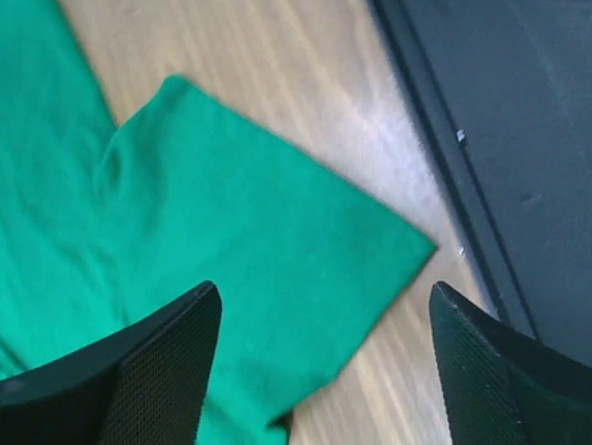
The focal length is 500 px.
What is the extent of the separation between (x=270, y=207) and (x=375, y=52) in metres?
0.09

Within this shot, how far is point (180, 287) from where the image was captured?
26.9 cm

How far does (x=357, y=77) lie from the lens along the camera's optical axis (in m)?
0.22

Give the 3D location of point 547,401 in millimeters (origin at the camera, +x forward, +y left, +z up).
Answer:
(62, -33, -23)

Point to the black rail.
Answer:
(572, 109)

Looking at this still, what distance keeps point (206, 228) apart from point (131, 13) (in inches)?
5.33

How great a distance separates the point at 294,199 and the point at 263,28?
0.09 meters

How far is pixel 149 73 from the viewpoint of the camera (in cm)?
28.7

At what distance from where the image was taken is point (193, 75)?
27.1 centimetres

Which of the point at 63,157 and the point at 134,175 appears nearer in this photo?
the point at 134,175

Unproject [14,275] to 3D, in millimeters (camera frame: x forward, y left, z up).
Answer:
(345, 183, -35)

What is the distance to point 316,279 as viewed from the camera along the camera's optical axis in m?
0.23

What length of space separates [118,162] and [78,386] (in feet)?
0.77

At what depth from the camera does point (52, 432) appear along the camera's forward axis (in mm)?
67

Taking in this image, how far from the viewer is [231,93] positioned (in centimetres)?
25.7

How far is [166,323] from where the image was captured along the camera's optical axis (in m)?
0.11

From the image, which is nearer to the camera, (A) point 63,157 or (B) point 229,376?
(B) point 229,376

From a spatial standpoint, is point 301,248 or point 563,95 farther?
point 301,248
